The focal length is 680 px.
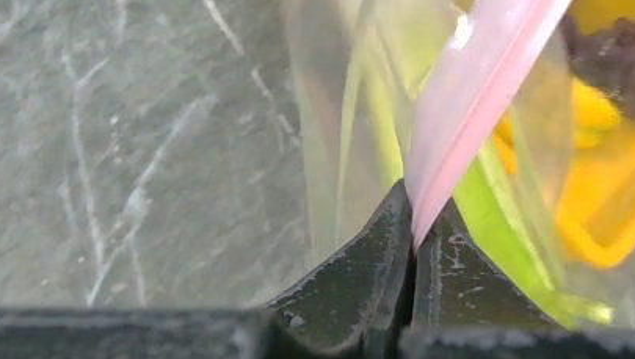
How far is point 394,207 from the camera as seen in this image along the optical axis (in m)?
0.12

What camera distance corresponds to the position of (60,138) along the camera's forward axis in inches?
19.02

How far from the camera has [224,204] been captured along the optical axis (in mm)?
481

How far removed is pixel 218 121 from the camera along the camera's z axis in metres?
0.50

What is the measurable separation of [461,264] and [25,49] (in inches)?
18.57

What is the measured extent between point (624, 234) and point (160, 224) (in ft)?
1.02

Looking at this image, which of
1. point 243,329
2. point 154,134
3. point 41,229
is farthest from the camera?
point 154,134

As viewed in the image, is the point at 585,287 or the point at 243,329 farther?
the point at 585,287

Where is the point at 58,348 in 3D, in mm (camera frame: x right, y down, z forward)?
(-12, 8, 37)

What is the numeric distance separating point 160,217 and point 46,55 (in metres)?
0.14

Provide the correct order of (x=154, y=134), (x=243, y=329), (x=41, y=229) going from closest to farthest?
(x=243, y=329) < (x=41, y=229) < (x=154, y=134)

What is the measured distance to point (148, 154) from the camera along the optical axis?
19.14 inches

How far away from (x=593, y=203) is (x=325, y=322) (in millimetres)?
482

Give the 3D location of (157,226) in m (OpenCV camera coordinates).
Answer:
(-0.100, 0.029, 0.470)

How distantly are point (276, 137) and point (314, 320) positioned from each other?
427mm

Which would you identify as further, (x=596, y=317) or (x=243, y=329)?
(x=596, y=317)

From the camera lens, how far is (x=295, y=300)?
88mm

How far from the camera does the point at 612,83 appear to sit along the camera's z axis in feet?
1.64

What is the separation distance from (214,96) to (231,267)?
4.94 inches

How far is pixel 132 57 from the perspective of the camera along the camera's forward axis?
51.1 centimetres

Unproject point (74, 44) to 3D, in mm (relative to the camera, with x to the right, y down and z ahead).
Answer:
(-167, -96, 508)

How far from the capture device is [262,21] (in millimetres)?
536

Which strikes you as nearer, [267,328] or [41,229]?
[267,328]
